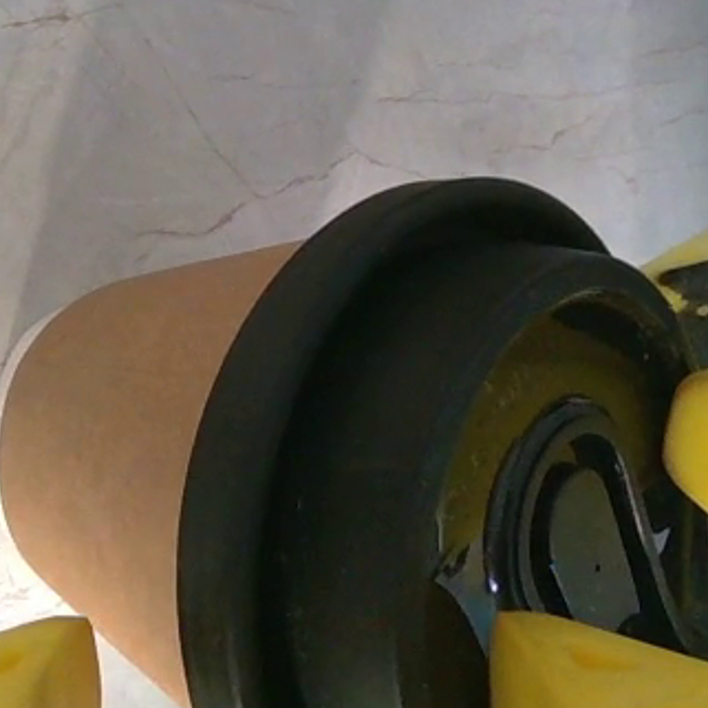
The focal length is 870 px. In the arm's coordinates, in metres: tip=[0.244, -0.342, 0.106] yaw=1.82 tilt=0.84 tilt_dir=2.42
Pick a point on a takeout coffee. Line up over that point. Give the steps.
Takeout coffee: pixel (162, 442)
Going straight down, the gripper lands at: (288, 661)
Offset right in the image ≈ -0.001 m
Offset up in the image ≈ 0.022 m
Image right, in the arm's axes = (cos(yaw), sin(yaw)) = (cos(1.82), sin(1.82)) = (-0.247, 0.969)
Image up, in the arm's axes = (-sin(yaw), cos(yaw)) = (-0.969, -0.247)
Move = offset right * image right + offset up * image up = -0.001 * (-0.247, 0.969) + 0.022 * (-0.969, -0.247) = (-0.021, -0.006) m
Target = tip + move = (0.244, -0.342) + (-0.021, -0.006) = (0.223, -0.348) m
Distance to move = sqrt((-0.021)^2 + (-0.006)^2) = 0.022 m
Lined up to begin with (within 0.02 m)? 0.022 >= 0.02, so no
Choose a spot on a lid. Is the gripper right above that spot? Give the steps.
Lid: pixel (470, 530)
Going straight down, the gripper lands at: (288, 661)
Offset right in the image ≈ 0.014 m
Offset up in the image ≈ 0.014 m
Image right, in the arm's axes = (cos(yaw), sin(yaw)) = (cos(1.82), sin(1.82)) = (-0.247, 0.969)
Image up, in the arm's axes = (-sin(yaw), cos(yaw)) = (-0.969, -0.247)
Move = offset right * image right + offset up * image up = 0.014 * (-0.247, 0.969) + 0.014 * (-0.969, -0.247) = (-0.017, 0.010) m
Target = tip + move = (0.244, -0.342) + (-0.017, 0.010) = (0.227, -0.332) m
Distance to move = sqrt((-0.017)^2 + 0.010^2) = 0.01972 m
Lined up (within 0.02 m)? 0.01972 < 0.02, so yes
